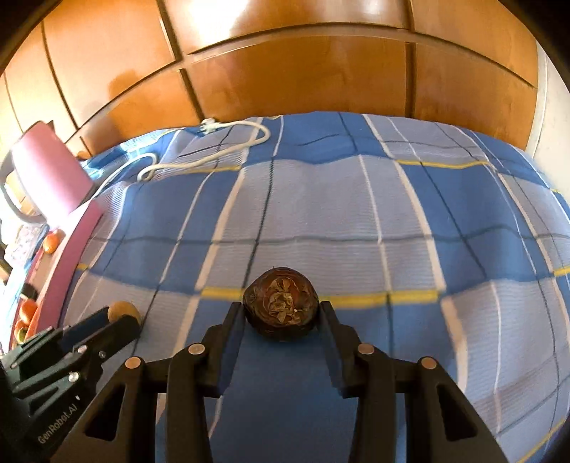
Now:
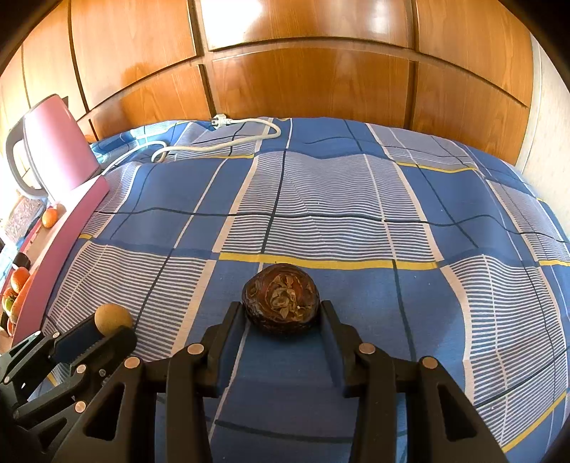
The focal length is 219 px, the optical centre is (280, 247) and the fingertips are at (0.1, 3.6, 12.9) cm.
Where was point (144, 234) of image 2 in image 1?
[134, 266]
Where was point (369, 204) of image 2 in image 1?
[364, 219]
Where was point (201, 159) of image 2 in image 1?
[186, 175]
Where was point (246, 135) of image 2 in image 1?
[232, 143]
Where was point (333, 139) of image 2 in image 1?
[327, 138]
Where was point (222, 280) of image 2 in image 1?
[206, 318]
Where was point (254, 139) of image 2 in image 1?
[240, 148]
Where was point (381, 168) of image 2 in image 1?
[380, 171]
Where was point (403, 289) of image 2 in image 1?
[396, 333]
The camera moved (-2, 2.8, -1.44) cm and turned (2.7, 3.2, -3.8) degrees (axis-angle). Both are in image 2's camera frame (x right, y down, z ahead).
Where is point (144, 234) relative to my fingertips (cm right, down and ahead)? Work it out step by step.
Match in image 1: (134, 266)
Lens distortion: too large to triangulate
Depth by eye: about 17.9 cm
Right of the camera: about -12.9 cm
Down from the camera: about -1.2 cm
From the fingertips = (right, down, depth) - fingertips = (-12.9, -1.2, 17.9) - (0.1, 3.6, 12.9) = (-13.0, -4.8, 5.0) cm
Between the fingers? no
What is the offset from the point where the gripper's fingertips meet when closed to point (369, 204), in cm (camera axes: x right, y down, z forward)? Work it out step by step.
Match in image 1: (364, 219)
Lens distortion: too large to triangulate
Depth by eye: about 17.6 cm
Right of the camera: about 7.7 cm
Down from the camera: about -3.8 cm
From the fingertips = (right, down, depth) - fingertips = (7.7, -3.8, 17.6) - (0.1, 3.6, 12.9) = (7.6, -7.4, 4.7) cm
Between the fingers? no
